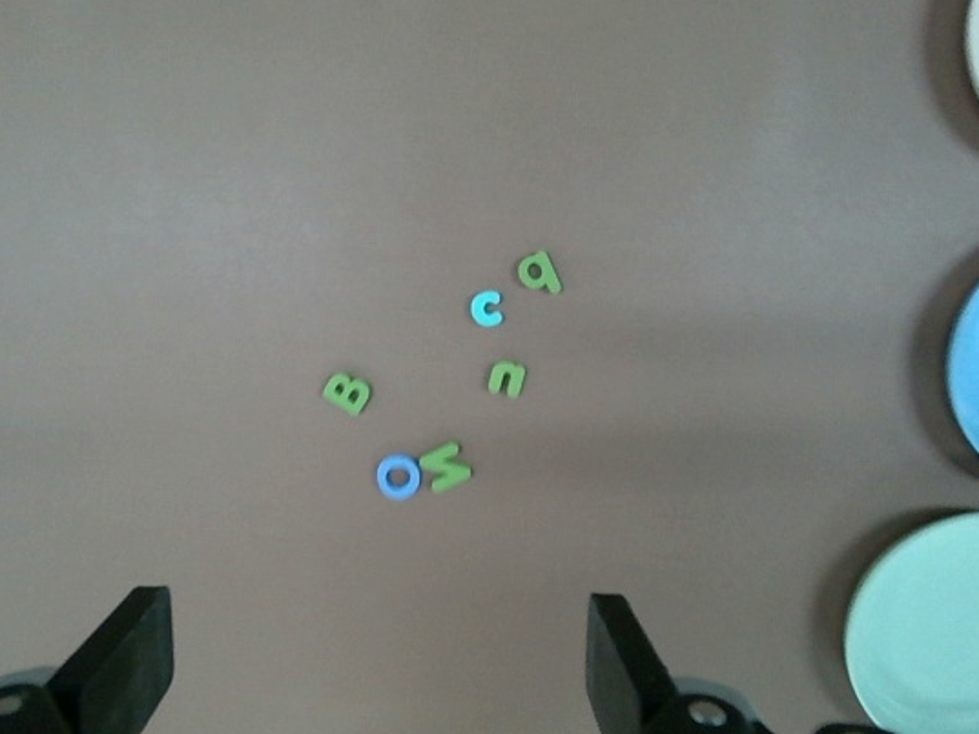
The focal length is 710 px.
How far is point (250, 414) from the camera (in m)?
0.536
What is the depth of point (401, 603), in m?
0.553
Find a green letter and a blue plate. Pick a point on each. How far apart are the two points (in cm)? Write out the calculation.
Green letter: at (343, 390), depth ≈ 53.1 cm
Blue plate: at (976, 343), depth ≈ 51.3 cm
Difference across the image ≈ 46.6 cm
Depth difference = 53.1 - 51.3 = 1.8 cm
Total distance = sqrt(difference across the image^2 + depth difference^2) = sqrt(46.6^2 + 1.8^2) = 46.6 cm
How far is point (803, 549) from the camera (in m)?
0.542
